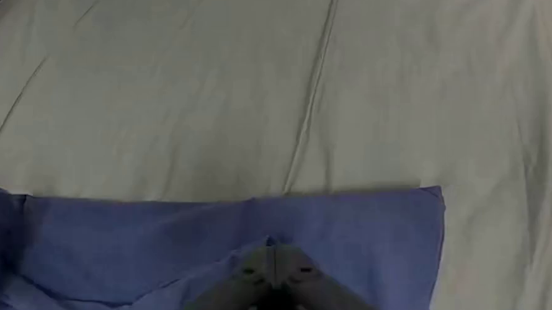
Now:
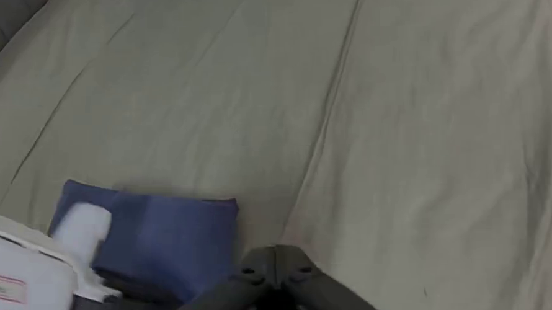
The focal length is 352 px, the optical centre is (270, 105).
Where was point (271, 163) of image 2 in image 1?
[253, 150]
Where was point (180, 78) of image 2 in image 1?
[151, 61]
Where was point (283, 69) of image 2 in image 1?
[262, 51]
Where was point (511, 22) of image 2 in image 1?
[497, 6]
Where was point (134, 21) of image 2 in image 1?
[102, 4]
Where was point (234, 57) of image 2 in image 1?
[209, 39]
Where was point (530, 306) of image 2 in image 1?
[535, 294]
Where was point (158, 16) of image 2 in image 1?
out of view
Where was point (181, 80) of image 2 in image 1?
[152, 63]
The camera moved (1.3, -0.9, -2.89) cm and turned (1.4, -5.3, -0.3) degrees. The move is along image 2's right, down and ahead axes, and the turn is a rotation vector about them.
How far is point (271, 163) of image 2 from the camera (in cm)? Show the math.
Same point in image 1: (253, 150)
Lens distortion: small
Without the rotation = (253, 150) rotated by (-1.4, 5.3, 0.3) degrees = (285, 159)
Disparity in x = 285 − 271 = 14 px
Pixels from centre = 285 − 270 = 15 px
Depth = (focal length × move right − pixels from centre × move ahead) ÷ disparity = (352 × 1.3 − 15 × (-2.89)) ÷ 14 = (457.6 − (-43.35)) ÷ 14 = 500.95 ÷ 14 = 35.8 cm
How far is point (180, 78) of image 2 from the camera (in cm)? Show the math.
Same point in image 1: (151, 61)
Lens distortion: small
Without the rotation = (151, 61) rotated by (-1.4, 5.3, 0.3) degrees = (187, 70)
Disparity in y = 70 − 78 = -8 px, too small to triangulate
Depth ≈ 50.8 cm
